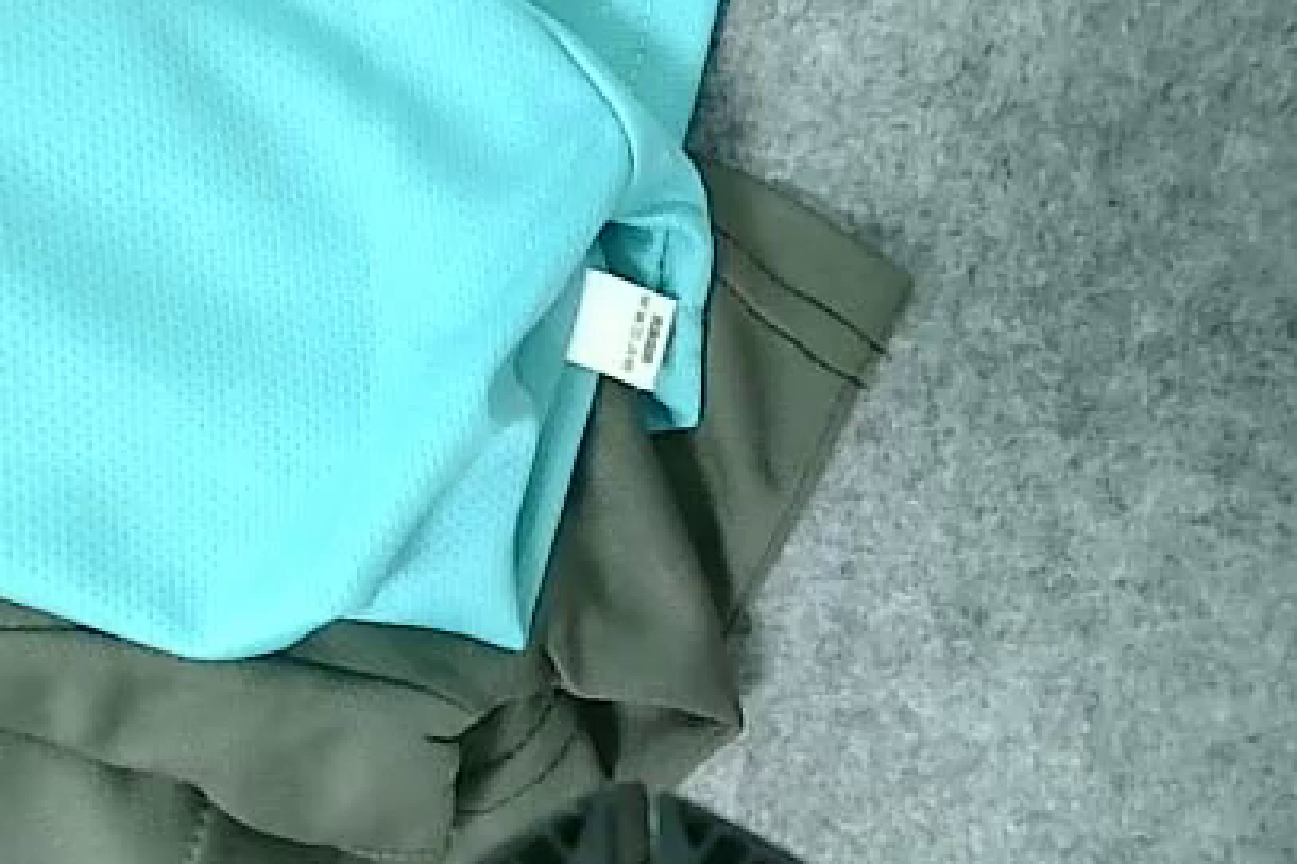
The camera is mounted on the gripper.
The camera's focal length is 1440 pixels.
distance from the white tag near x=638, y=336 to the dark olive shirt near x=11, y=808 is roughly ten centimetres
